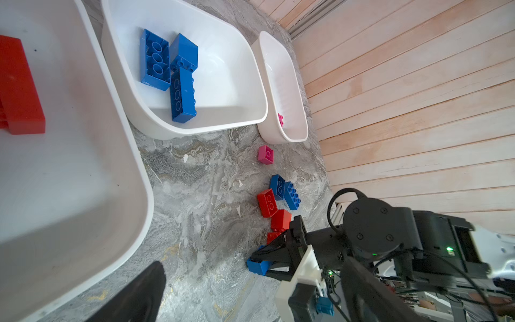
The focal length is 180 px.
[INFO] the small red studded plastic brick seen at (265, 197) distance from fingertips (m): 0.27
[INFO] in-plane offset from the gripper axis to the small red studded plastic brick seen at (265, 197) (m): 0.03 to the right / 0.13 down
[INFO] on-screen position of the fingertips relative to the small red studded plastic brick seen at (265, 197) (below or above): below
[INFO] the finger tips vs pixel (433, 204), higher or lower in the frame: lower
